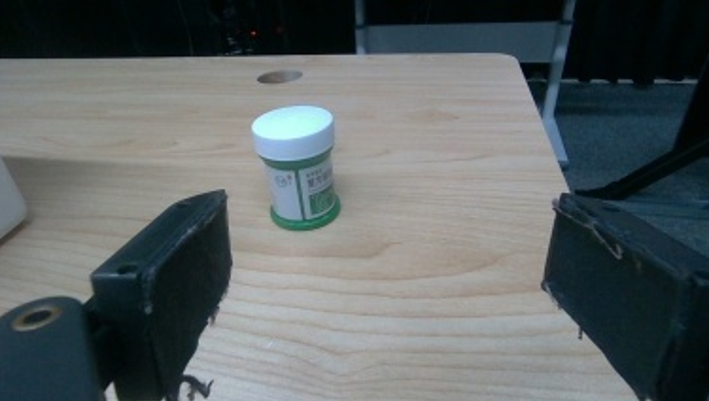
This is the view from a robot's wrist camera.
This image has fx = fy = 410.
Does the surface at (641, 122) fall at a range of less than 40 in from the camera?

no

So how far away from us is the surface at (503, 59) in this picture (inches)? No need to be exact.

~18 in

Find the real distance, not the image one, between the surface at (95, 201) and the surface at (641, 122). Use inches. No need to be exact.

~72 in

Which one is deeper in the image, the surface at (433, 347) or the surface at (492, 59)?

the surface at (492, 59)

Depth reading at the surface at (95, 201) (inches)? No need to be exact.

~10 in

